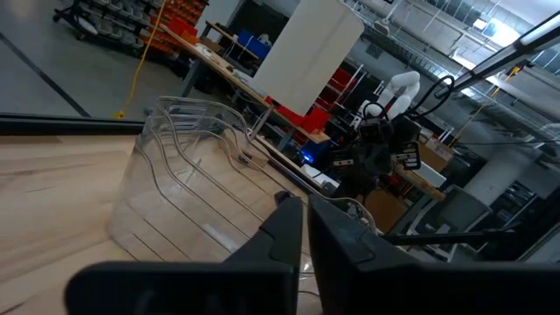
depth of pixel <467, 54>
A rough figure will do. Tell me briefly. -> Pixel <467, 54> has a depth from the camera of 130 inches.
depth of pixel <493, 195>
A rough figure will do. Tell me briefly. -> Pixel <493, 195> has a depth from the camera of 153 inches.
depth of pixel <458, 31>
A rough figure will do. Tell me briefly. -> Pixel <458, 31> has a depth from the camera of 130 inches.
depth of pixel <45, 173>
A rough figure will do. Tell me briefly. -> Pixel <45, 173> has a depth from the camera of 12 inches.
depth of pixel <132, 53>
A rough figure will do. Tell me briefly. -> Pixel <132, 53> has a depth from the camera of 141 inches.
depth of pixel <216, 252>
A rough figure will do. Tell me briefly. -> Pixel <216, 252> has a depth from the camera of 14 inches.
